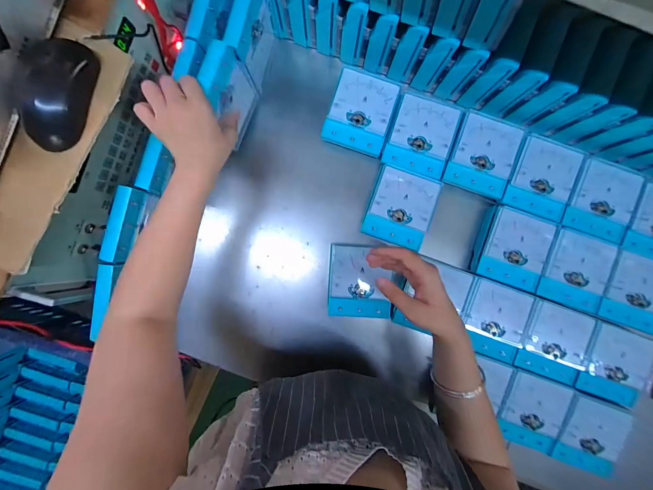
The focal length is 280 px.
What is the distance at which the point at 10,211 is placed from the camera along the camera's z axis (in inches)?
11.96

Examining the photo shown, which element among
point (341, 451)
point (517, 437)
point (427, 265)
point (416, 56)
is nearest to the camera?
point (341, 451)

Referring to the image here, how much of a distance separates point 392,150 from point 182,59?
1.032ft

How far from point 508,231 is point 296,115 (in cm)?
38.5

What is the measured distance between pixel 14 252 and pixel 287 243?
0.32m

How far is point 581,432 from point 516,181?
396 mm

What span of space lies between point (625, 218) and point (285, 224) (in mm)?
531

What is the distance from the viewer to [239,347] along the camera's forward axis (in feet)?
1.54

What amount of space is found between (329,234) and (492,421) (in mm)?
325

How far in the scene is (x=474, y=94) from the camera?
442 mm

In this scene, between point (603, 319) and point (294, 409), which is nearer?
point (294, 409)

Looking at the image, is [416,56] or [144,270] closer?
[144,270]

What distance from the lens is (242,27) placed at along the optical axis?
366mm

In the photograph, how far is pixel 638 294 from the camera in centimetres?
43.4

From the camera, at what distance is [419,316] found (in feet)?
1.04

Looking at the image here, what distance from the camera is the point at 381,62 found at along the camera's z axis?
1.461 feet

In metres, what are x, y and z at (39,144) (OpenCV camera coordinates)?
(-0.304, -0.107, 0.302)

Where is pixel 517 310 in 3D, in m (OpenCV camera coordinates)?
(0.298, 0.101, 0.445)

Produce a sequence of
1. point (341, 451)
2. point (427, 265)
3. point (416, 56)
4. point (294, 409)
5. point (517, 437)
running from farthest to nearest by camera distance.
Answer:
1. point (517, 437)
2. point (416, 56)
3. point (427, 265)
4. point (294, 409)
5. point (341, 451)

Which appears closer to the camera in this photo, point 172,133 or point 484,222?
point 172,133

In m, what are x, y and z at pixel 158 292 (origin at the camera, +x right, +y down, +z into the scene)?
(-0.174, 0.049, 0.294)

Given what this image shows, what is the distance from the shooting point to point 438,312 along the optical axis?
1.022 ft

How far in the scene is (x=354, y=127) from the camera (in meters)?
0.45
